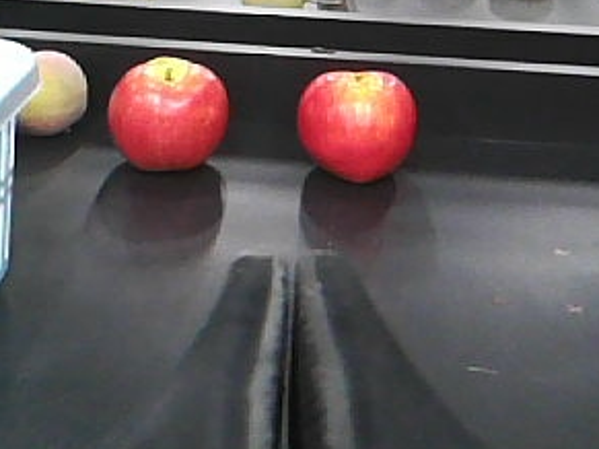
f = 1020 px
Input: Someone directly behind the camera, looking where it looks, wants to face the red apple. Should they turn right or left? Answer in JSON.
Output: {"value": "left"}
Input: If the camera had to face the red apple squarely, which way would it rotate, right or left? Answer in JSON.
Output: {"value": "left"}
